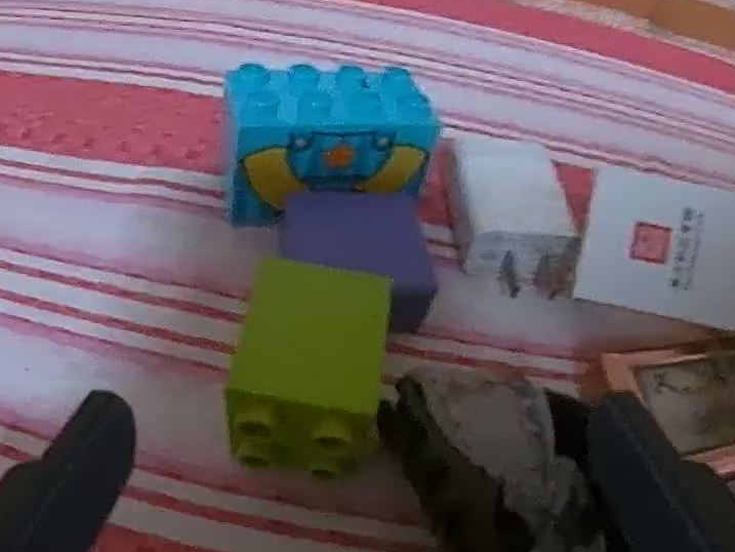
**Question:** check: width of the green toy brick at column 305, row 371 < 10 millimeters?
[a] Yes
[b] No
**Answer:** [b] No

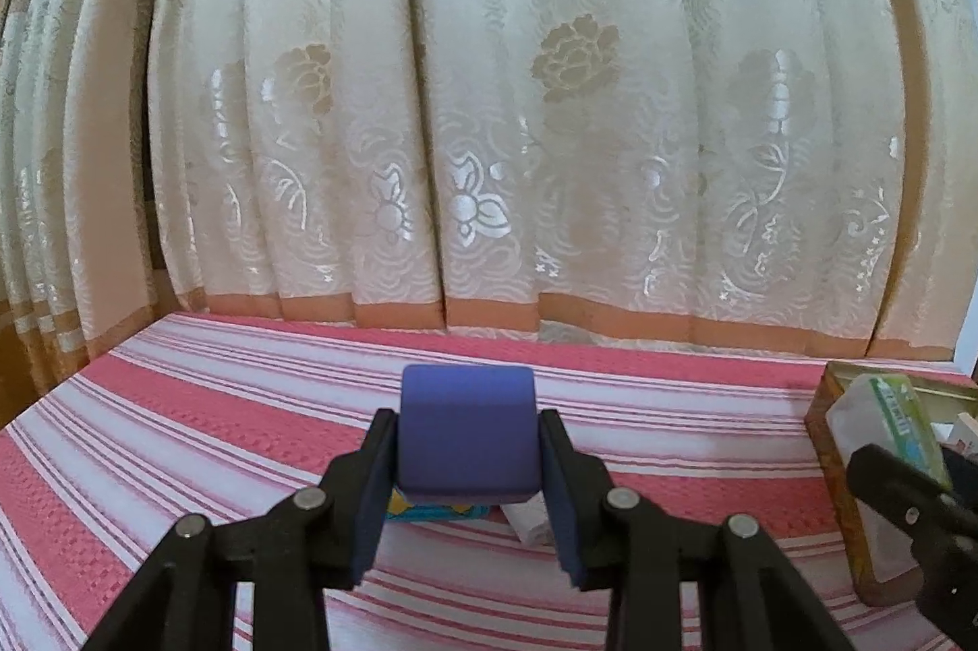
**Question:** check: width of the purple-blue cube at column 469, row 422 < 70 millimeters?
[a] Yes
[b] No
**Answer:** [a] Yes

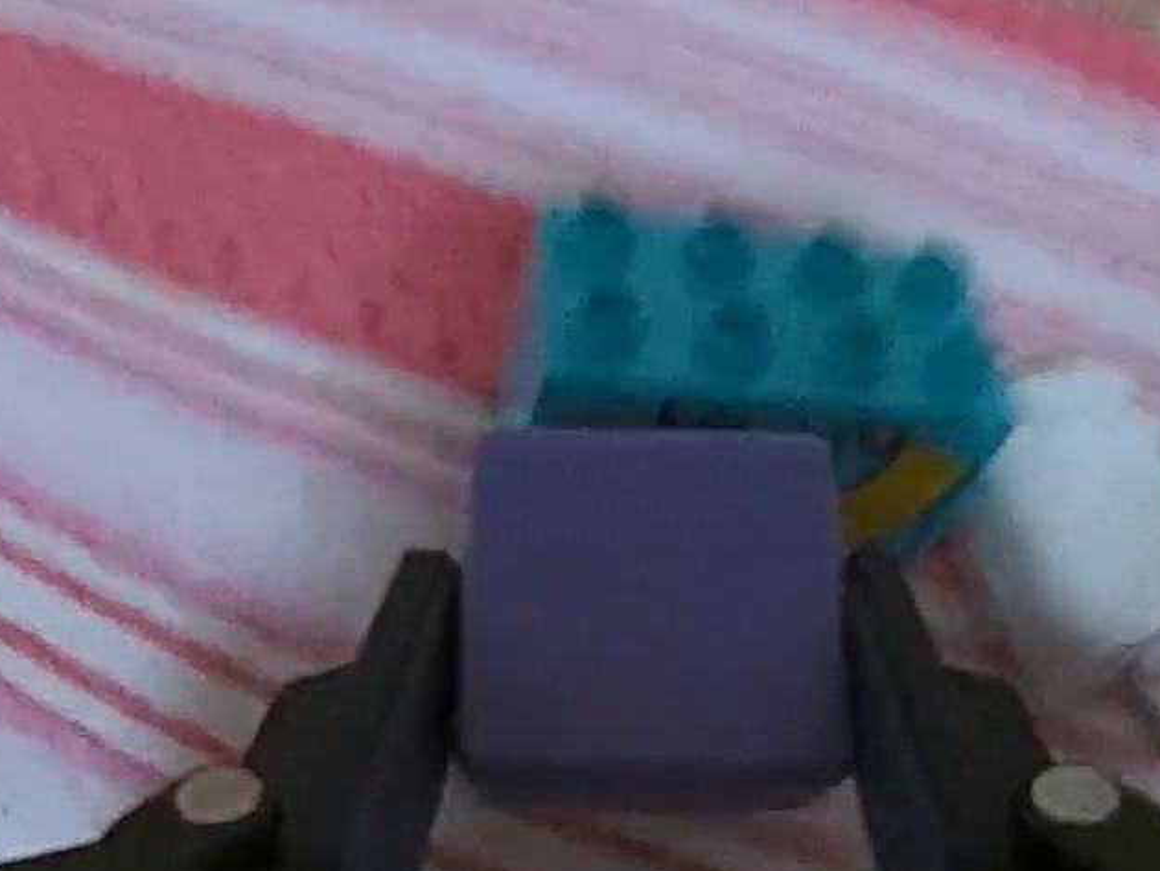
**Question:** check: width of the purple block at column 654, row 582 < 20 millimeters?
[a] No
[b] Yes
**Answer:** [a] No

